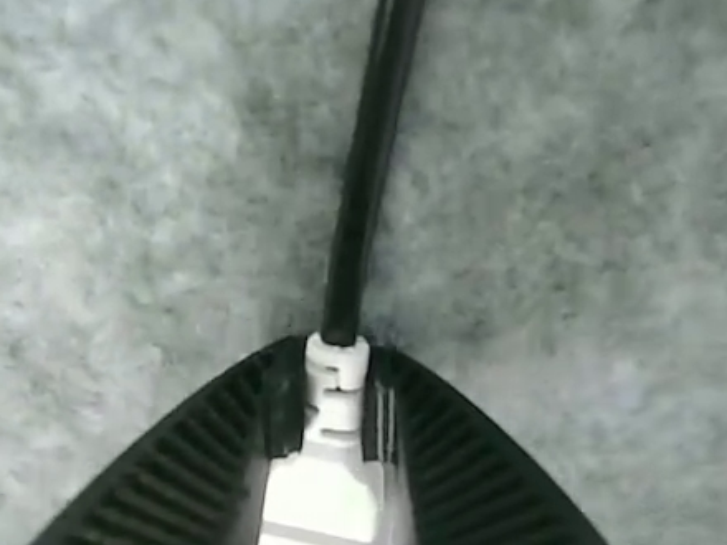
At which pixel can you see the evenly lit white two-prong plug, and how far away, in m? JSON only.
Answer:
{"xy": [324, 497], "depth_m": 0.127}

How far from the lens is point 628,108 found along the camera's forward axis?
3.89 inches

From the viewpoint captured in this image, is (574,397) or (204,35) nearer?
(204,35)

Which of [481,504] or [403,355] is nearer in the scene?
[481,504]

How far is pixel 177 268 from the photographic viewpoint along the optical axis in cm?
11.4

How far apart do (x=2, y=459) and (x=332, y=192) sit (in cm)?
8.3

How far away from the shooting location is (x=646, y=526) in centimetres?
14.3

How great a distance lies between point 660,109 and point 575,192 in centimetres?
1.5

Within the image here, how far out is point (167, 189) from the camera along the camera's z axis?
107 millimetres

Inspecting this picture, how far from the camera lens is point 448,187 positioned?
0.346ft

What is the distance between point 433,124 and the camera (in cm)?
10.0

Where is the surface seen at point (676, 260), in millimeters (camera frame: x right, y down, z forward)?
(46, -2, 111)

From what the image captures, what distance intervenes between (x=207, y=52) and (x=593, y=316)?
0.228 feet

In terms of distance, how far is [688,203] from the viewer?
4.18 inches

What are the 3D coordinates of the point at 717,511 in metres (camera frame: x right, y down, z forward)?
(0.065, 0.044, 0.140)

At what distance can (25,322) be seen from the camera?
121 millimetres

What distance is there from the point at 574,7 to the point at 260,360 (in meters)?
0.07
